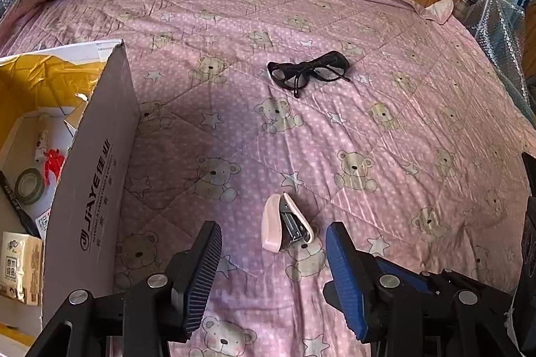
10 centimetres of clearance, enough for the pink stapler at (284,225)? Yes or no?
Yes.

